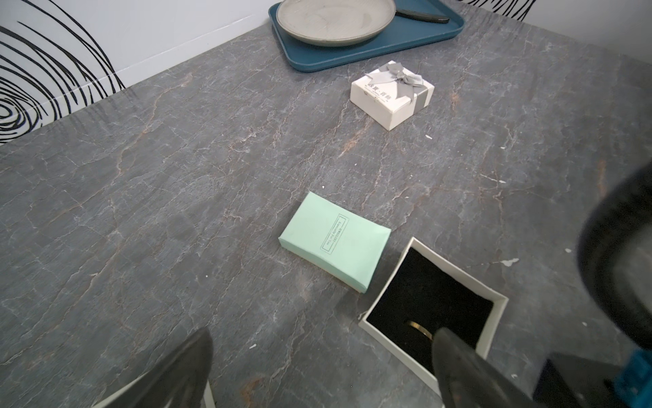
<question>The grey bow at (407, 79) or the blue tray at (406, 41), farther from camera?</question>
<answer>The blue tray</answer>
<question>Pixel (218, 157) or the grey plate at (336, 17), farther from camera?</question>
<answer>The grey plate at (336, 17)</answer>
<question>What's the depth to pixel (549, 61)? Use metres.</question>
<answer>0.345 m</answer>
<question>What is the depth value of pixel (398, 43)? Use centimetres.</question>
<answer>36.0 cm</answer>
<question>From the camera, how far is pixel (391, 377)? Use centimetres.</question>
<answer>16.6 cm</answer>
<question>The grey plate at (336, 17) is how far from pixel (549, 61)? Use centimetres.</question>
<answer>34.4 cm</answer>
